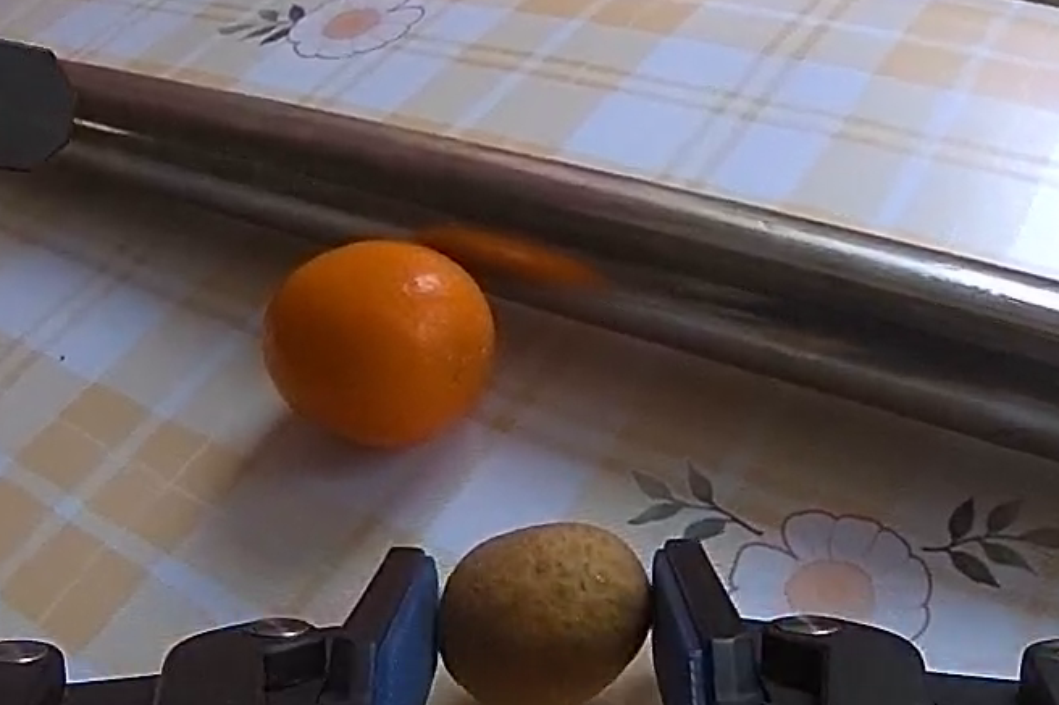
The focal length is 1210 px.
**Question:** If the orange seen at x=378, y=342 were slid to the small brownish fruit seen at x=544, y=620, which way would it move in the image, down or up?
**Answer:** Down.

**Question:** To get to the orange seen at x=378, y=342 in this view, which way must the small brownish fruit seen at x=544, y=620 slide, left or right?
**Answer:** Left.

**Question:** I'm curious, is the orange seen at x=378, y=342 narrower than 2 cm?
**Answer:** No.

